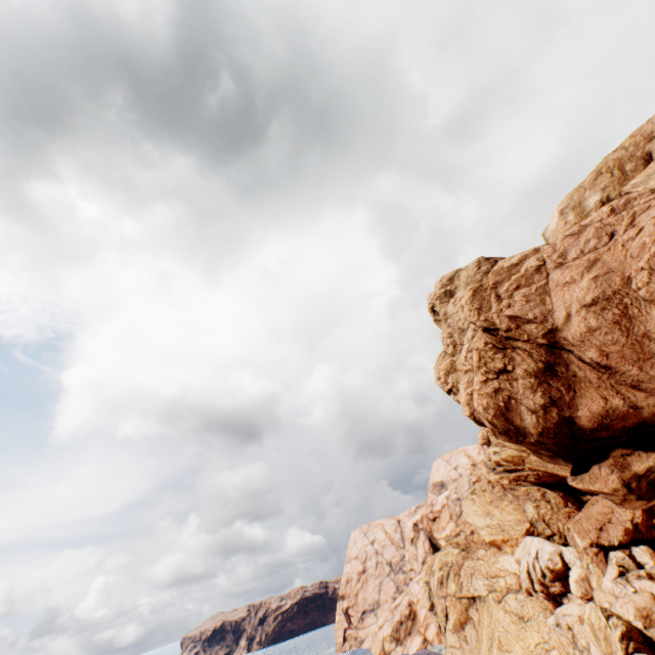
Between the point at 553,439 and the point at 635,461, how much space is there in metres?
3.65

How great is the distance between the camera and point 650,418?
1590 centimetres

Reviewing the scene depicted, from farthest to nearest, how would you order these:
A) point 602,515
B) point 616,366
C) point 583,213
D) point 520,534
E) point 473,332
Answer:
point 520,534, point 602,515, point 583,213, point 473,332, point 616,366

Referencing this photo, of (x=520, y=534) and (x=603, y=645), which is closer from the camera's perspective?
(x=603, y=645)

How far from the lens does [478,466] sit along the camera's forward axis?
6812 centimetres

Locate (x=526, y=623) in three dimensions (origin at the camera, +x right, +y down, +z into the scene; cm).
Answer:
(3107, 4625, 5112)

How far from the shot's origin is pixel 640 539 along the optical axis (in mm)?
41344

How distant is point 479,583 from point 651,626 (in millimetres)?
32760

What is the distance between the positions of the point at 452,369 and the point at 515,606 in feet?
179

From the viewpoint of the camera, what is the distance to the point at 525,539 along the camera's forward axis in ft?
183

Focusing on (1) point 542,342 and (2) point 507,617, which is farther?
(2) point 507,617

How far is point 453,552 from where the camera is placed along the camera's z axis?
70875 millimetres

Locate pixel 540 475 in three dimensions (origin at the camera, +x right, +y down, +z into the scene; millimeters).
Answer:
(35388, 24525, 54312)

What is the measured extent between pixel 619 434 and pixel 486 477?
183ft

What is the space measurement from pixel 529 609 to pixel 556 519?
48.6 feet

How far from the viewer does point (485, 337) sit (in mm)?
22172

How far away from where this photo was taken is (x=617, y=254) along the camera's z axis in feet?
55.1

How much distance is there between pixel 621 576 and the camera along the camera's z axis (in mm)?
38719

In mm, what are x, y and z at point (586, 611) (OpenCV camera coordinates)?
(28048, 30704, 35406)

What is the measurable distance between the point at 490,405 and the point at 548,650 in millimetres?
52382

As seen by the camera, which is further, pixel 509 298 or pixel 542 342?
pixel 509 298

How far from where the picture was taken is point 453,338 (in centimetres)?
2775

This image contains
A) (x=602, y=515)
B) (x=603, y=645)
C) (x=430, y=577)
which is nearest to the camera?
(x=603, y=645)
